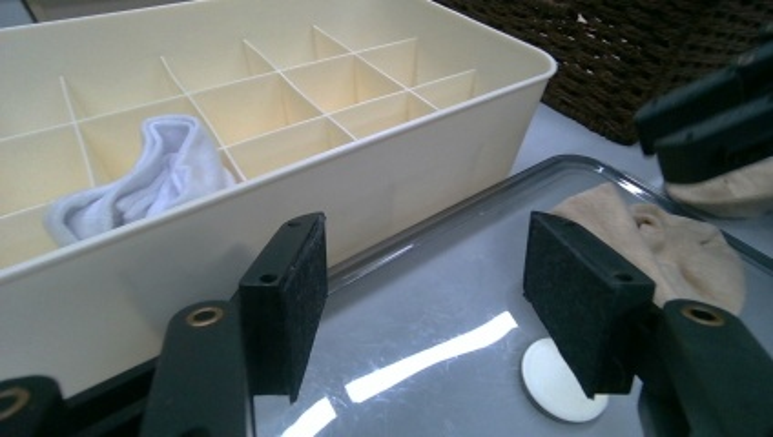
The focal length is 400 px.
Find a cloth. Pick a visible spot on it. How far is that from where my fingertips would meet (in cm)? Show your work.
Where the fingertips would meet: pixel (423, 241), depth ≈ 11.2 cm
Cloth: pixel (177, 172), depth ≈ 14.9 cm
Ahead = object depth − fingertip depth = 14.9 − 11.2 = 3.7 cm
Right of the fingertips ≈ -8.9 cm
Down from the fingertips ≈ -2.4 cm
Total distance = √(ahead² + right² + down²) = √(3.7² + (-8.9)² + (-2.4)²) = 9.9 cm
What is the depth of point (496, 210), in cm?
23.8
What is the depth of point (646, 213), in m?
0.22
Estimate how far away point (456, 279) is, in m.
0.20
